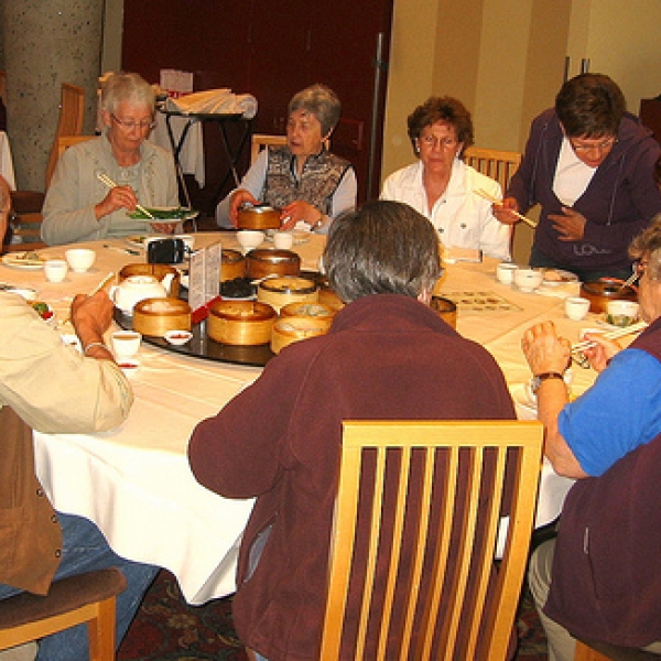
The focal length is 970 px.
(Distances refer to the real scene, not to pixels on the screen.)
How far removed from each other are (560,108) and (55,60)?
456cm

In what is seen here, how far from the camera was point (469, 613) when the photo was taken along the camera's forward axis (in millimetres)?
1577

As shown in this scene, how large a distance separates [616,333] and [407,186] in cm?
157

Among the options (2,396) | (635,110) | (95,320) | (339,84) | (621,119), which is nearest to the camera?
(2,396)

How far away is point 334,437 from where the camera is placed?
147cm

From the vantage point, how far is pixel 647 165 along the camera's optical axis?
11.7ft

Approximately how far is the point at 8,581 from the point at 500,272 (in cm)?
194

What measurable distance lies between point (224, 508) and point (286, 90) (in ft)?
18.8

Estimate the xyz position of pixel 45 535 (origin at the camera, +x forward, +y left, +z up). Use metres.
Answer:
(1.82, 0.53, -0.38)

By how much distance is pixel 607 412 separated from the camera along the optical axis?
160cm

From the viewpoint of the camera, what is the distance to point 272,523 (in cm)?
167

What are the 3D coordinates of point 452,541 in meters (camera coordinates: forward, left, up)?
(1.57, -0.20, -0.34)

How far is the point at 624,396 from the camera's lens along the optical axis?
1.57 m

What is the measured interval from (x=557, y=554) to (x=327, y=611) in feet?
1.80

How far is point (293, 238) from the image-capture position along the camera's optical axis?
3578 millimetres

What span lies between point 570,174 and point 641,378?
2.37 metres

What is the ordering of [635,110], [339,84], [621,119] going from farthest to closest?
[339,84] > [635,110] > [621,119]

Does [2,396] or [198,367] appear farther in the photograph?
[198,367]

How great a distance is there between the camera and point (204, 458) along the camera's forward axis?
63.2 inches

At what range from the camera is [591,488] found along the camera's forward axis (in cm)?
175

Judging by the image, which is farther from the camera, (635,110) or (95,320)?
(635,110)

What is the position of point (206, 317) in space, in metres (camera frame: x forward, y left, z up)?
(2.47, 0.31, 0.03)

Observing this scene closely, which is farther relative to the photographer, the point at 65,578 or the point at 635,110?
the point at 635,110
